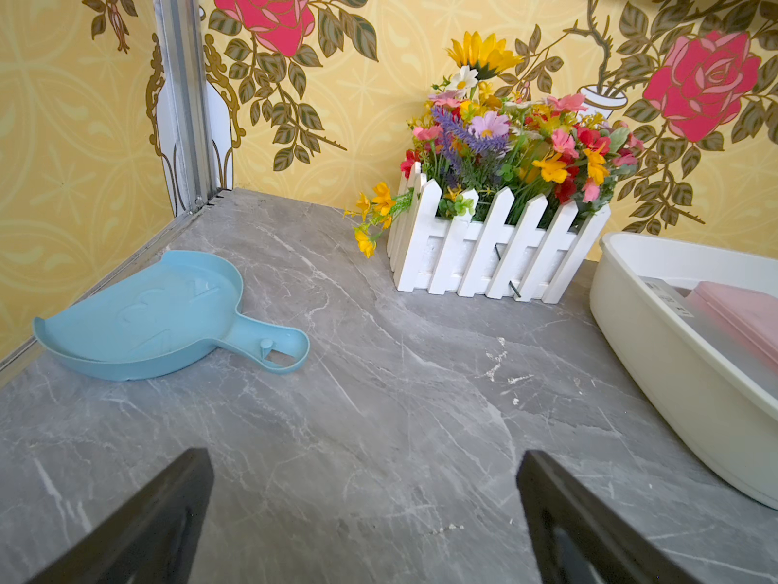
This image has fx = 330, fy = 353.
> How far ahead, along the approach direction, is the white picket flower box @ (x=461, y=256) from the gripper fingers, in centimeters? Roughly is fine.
around 26 cm
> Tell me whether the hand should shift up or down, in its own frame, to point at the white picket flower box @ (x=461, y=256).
down
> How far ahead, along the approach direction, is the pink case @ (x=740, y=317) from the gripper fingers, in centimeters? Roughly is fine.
around 21 cm
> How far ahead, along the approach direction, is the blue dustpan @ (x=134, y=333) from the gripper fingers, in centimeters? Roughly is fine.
around 15 cm
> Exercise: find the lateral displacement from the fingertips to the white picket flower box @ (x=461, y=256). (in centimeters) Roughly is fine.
11 cm to the right
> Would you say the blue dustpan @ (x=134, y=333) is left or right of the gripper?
left
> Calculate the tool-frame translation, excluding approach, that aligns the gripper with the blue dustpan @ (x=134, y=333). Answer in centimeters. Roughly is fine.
18 cm to the left and 6 cm down
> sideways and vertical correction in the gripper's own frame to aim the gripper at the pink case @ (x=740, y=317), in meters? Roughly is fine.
0.37 m to the right and 0.08 m down
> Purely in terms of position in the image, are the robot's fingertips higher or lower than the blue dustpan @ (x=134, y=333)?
lower
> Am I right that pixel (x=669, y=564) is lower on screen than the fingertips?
yes
